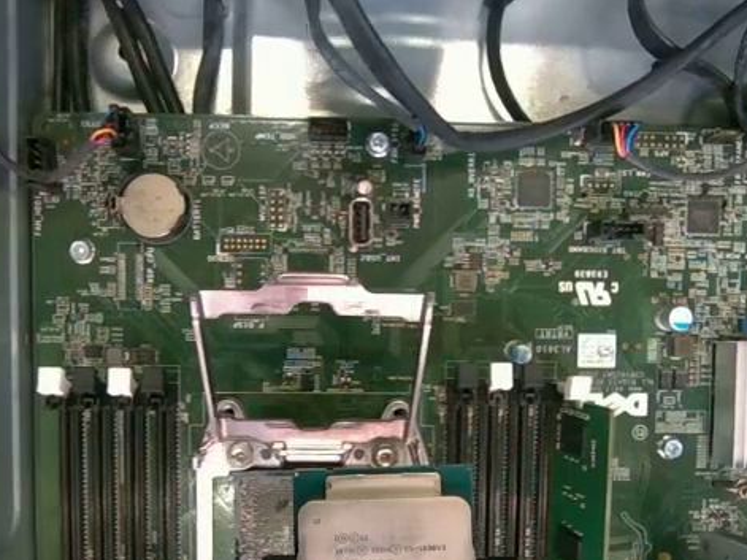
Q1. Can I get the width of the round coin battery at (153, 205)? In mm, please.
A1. ~23 mm.

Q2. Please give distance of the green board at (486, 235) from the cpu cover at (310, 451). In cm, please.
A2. ~9.0 cm.

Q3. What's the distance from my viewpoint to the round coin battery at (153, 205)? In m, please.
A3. ~0.195 m.

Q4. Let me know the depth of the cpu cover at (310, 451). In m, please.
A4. ~0.197 m.

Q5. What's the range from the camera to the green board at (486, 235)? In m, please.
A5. ~0.207 m.

